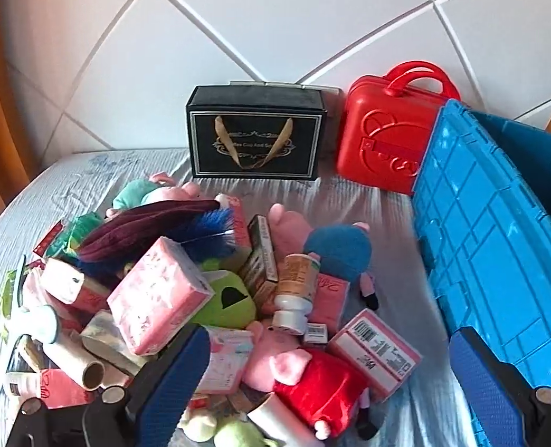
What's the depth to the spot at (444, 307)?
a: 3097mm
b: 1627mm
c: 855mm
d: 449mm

d

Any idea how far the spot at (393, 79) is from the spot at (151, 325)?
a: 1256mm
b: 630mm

b

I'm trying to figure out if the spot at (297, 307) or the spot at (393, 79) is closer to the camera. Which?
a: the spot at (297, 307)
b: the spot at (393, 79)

a

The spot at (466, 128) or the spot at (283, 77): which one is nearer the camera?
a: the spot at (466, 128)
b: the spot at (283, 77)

a

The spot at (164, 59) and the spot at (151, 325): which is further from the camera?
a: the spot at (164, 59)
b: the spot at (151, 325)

a

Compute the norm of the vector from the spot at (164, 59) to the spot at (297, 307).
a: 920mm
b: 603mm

b

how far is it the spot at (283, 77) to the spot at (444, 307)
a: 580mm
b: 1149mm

a

